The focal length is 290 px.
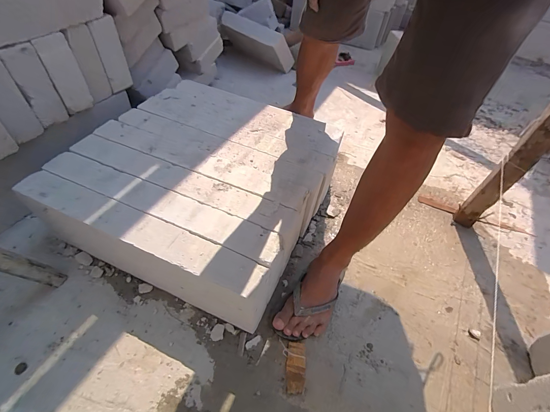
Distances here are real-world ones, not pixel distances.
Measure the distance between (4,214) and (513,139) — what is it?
1.73 m

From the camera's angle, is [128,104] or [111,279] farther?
[128,104]

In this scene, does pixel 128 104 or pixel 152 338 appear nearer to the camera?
pixel 152 338

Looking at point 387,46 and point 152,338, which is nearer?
point 152,338

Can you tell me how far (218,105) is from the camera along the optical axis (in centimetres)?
88.3

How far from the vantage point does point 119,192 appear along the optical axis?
0.62 meters

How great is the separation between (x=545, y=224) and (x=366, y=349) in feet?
2.52

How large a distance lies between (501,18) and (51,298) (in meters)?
0.94

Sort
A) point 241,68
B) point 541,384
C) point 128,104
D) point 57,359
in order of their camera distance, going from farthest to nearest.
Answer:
point 241,68 → point 128,104 → point 57,359 → point 541,384

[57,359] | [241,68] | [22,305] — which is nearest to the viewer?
[57,359]

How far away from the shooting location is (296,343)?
627 mm

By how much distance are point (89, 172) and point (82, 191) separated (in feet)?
0.20

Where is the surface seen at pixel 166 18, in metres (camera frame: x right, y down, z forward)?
(-0.361, -0.621, 0.944)

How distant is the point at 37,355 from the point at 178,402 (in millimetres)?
306

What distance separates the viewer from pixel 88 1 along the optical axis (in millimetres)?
695

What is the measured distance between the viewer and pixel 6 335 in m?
0.58

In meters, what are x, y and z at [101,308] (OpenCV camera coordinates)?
(-0.398, 0.234, 0.643)

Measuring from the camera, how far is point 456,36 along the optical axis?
0.36m

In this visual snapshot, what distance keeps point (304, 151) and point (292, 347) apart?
0.48 metres

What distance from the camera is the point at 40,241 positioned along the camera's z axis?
0.73 metres

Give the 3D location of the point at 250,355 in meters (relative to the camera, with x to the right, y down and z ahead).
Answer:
(-0.053, 0.320, 0.608)

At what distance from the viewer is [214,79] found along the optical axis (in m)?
1.29

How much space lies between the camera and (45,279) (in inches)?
24.37
